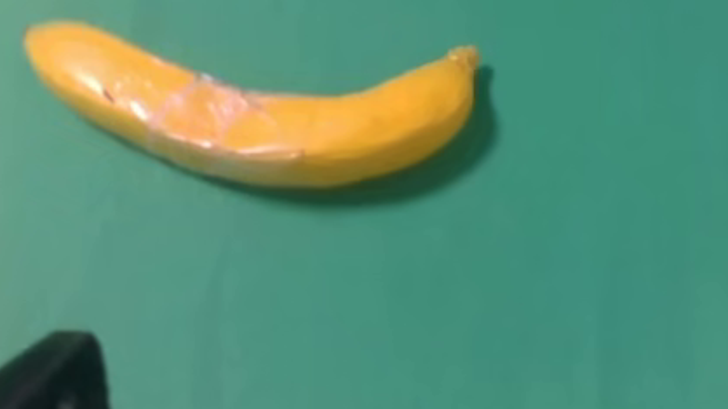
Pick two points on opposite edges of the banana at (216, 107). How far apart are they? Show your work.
True size: about 16.2 cm
Edge pixels: (59, 97), (464, 123)
Size in the image = sqrt((464 - 59)^2 + (123 - 97)^2) = 406 px
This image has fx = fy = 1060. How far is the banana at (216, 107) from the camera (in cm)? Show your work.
Depth = focal length * true size / size in the image = 1060 * 16.2 / 406 = 42.3 cm
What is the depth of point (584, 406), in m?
0.37
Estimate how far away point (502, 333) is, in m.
0.39
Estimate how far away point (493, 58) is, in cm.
44.8
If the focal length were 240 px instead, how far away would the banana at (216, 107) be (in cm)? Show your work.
Depth = focal length * true size / size in the image = 240 * 16.2 / 406 = 9.6 cm
